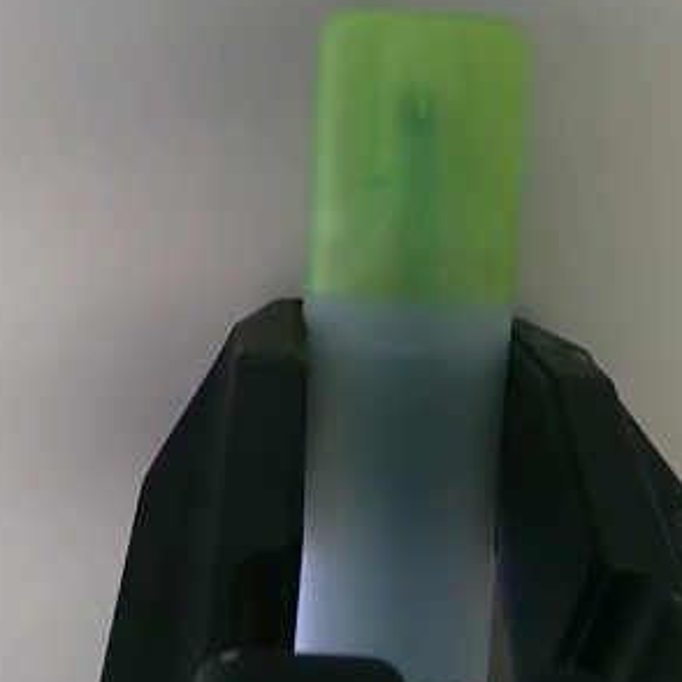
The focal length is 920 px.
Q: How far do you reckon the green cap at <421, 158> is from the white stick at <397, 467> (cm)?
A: approx. 3.7 cm
